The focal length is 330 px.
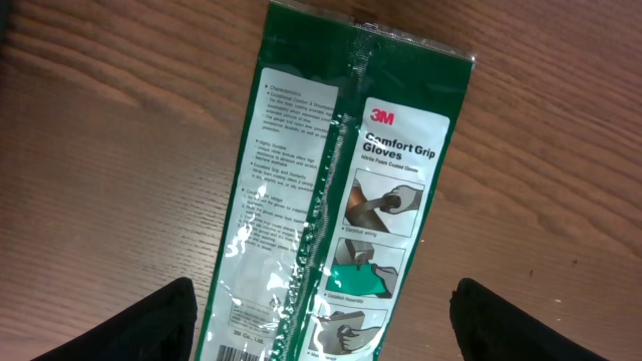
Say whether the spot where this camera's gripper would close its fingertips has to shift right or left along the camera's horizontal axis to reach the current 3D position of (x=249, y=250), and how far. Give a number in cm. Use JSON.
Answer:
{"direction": "left", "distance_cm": 5.0}

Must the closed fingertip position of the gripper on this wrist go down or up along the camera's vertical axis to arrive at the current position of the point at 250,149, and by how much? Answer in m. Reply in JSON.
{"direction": "up", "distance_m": 0.054}

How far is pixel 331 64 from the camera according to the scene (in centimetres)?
20.9

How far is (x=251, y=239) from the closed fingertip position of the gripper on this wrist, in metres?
0.135

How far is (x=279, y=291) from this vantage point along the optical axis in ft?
0.739

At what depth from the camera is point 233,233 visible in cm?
22.2

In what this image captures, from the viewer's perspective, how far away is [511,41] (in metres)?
0.227

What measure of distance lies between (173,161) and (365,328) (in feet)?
0.588

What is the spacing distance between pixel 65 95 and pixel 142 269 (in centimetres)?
12.6

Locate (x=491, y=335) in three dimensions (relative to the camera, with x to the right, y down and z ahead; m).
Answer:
(0.039, 0.036, 0.075)

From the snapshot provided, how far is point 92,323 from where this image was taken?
236 mm

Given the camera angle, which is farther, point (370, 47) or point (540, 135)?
point (540, 135)

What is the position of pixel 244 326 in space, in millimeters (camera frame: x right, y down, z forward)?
(-57, 104, 231)

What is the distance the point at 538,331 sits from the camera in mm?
64

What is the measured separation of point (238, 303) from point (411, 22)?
0.746 feet

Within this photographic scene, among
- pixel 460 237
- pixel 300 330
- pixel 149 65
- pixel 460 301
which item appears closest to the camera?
pixel 460 301

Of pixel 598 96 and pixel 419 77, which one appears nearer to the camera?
pixel 419 77

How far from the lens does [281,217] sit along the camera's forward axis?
0.217 m

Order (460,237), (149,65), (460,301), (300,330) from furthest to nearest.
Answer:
(460,237), (300,330), (149,65), (460,301)

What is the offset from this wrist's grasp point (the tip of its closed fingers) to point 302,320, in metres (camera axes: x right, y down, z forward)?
(-0.014, 0.064, 0.133)

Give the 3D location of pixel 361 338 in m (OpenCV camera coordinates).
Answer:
(0.028, 0.115, 0.237)

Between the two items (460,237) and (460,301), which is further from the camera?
(460,237)

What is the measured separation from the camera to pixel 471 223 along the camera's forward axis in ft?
0.818

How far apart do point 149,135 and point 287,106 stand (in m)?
0.094

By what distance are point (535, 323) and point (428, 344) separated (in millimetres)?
229

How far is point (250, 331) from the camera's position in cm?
23.1

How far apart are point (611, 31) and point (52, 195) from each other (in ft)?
1.332
